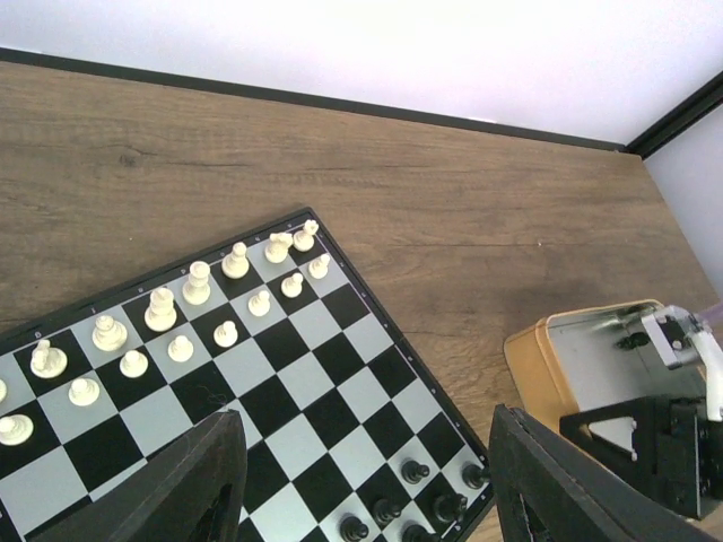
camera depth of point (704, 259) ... 676 mm
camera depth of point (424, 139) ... 522 mm
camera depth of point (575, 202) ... 582 mm
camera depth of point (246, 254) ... 347 mm
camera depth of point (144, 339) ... 290 mm
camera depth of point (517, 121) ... 641 mm
